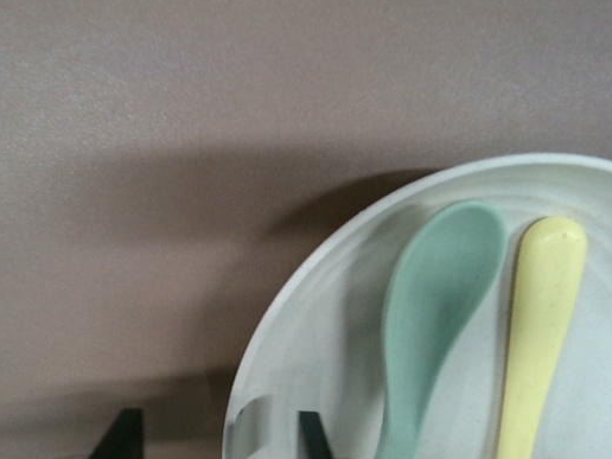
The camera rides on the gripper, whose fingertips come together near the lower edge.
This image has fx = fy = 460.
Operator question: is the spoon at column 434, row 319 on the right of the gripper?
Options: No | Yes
Yes
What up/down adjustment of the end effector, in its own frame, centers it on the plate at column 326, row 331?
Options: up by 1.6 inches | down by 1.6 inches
up by 1.6 inches
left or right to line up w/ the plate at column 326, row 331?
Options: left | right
right
